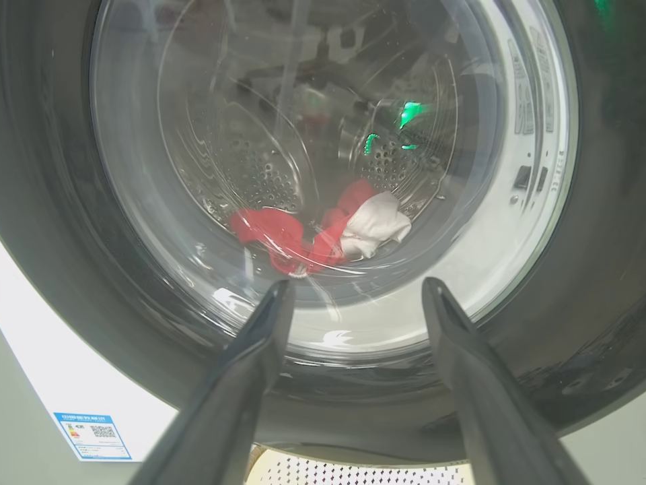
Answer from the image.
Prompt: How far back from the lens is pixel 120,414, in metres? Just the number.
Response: 0.408

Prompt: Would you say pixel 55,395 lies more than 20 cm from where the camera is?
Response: Yes

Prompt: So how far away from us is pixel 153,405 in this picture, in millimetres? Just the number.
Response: 399

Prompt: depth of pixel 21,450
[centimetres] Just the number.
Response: 48.5

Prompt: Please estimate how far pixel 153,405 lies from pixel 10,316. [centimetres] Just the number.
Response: 17.1

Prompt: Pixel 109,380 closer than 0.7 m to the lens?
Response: Yes

